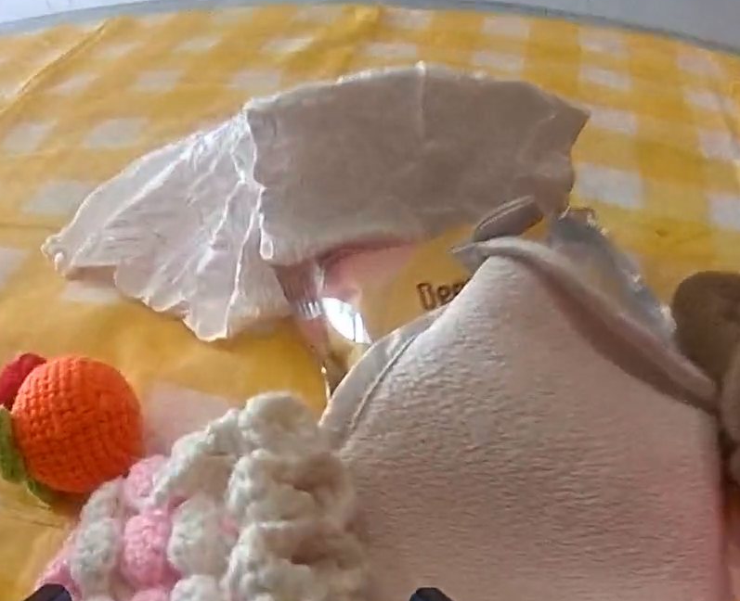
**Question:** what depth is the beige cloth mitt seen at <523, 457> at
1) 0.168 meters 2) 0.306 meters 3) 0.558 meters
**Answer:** 1) 0.168 meters

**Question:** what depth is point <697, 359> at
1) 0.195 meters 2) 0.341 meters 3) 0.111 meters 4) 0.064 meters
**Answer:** 1) 0.195 meters

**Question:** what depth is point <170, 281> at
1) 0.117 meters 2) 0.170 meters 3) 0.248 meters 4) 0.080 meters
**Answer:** 3) 0.248 meters

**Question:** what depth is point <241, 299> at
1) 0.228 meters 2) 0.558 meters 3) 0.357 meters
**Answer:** 1) 0.228 meters

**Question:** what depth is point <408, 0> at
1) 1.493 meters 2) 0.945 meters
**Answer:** 1) 1.493 meters

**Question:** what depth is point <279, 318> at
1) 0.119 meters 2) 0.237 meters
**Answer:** 2) 0.237 meters

